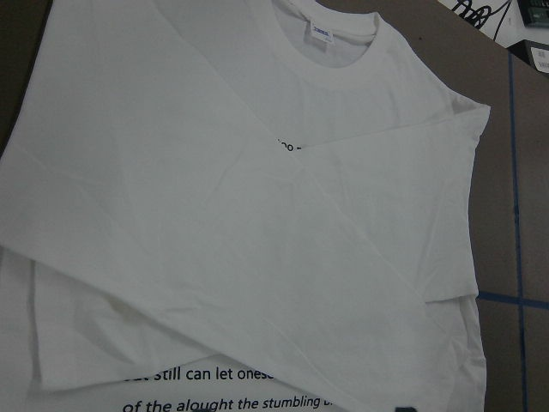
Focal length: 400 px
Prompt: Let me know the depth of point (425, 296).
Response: 44.8 centimeters

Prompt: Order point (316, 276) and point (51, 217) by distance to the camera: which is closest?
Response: Point (51, 217)

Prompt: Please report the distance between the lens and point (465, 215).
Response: 50.7 centimeters

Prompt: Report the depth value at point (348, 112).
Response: 43.5 centimeters

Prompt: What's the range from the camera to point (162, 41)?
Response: 33.5 centimeters

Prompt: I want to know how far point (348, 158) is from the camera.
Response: 42.2 centimeters

